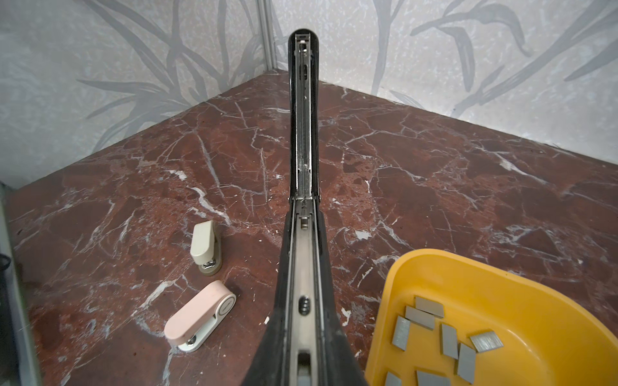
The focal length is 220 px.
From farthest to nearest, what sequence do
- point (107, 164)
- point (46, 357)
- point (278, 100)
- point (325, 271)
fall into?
1. point (278, 100)
2. point (107, 164)
3. point (46, 357)
4. point (325, 271)

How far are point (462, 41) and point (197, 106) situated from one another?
24.40 inches

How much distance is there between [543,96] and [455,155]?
19.4cm

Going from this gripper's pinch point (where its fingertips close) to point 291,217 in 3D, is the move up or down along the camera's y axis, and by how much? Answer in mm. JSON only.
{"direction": "up", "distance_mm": 39}

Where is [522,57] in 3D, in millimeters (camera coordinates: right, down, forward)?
(399, -232, 392)

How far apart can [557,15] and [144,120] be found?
2.797 ft

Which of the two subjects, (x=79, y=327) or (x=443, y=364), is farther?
(x=79, y=327)

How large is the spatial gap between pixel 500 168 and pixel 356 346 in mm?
368

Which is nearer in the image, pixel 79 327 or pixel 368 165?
pixel 79 327

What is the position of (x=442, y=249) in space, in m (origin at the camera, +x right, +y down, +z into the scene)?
(0.183, 0.066, 0.280)

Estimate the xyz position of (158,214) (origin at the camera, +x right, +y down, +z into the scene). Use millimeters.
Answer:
(-227, 30, 347)

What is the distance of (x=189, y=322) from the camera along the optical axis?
8.12 inches

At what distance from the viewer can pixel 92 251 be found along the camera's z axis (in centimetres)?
31.0

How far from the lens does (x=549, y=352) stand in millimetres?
191

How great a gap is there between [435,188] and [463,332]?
0.198m

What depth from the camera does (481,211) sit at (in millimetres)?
314

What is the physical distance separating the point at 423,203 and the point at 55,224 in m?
0.579

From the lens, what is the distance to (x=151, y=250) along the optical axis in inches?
12.01

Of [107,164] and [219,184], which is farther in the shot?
[107,164]

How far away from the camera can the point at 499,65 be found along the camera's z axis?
417 mm

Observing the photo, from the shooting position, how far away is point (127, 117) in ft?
1.776

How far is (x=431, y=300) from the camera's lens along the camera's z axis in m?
0.236

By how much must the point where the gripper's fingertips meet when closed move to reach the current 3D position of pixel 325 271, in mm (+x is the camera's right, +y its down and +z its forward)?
(11, -21, -3)

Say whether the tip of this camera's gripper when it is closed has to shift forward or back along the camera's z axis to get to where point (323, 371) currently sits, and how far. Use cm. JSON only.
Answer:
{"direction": "back", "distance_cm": 3.6}

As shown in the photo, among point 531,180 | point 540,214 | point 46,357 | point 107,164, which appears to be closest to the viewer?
point 46,357

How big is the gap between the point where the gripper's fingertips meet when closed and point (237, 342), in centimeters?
17.5

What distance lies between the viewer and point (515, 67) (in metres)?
0.404
